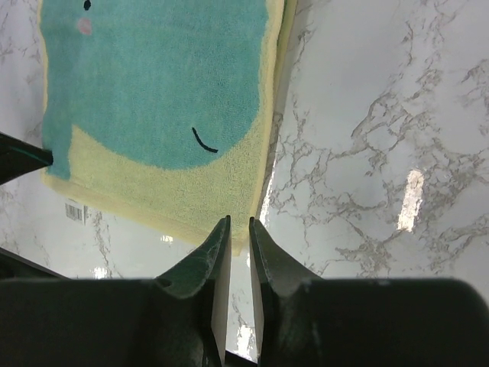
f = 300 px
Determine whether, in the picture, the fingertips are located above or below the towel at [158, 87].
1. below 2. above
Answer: 1
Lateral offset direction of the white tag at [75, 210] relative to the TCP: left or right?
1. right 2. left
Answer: 2
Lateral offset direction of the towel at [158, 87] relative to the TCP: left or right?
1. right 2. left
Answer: 2
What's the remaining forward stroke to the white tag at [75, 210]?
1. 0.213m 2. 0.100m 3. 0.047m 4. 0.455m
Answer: 2
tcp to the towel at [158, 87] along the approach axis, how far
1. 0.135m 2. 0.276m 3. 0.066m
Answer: 1
